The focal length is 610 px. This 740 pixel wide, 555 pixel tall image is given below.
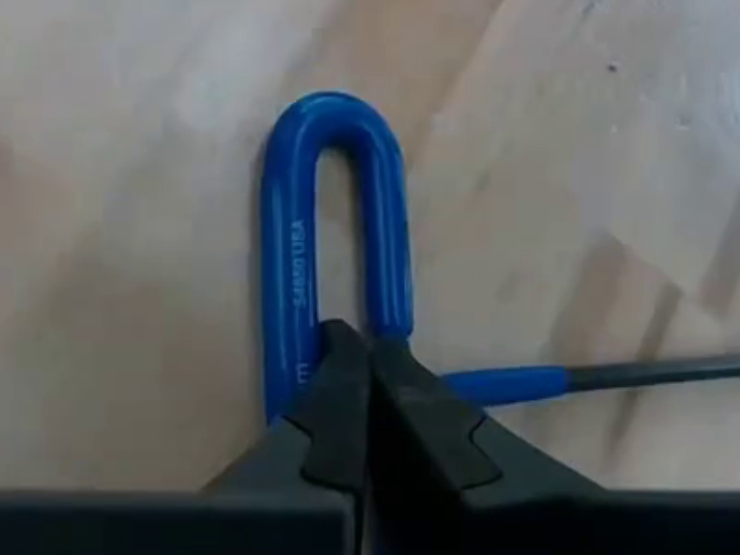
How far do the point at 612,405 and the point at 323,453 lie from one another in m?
0.073

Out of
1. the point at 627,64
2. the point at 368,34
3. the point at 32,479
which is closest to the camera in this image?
the point at 32,479

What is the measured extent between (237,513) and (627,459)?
0.103m

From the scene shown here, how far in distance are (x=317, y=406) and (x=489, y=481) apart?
25 millimetres

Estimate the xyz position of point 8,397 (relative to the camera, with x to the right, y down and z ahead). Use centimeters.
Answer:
(-4.9, 1.7, 7.8)

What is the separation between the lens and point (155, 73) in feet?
0.287

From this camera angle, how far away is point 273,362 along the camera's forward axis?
9.0 cm

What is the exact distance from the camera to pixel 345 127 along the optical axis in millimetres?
96

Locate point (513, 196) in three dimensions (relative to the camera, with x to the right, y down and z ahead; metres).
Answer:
(0.025, -0.014, 0.109)

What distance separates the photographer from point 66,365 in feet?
0.262

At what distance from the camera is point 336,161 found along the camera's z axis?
0.100 m

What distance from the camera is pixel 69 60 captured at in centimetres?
8.3

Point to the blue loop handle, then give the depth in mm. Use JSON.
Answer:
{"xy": [396, 304], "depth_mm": 98}

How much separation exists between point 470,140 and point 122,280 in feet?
0.205

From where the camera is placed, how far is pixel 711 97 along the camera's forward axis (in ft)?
0.439

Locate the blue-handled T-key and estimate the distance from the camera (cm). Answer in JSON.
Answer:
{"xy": [330, 185], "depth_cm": 9.9}

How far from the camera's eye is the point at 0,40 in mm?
80

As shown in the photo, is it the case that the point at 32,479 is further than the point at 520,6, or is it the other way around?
the point at 520,6
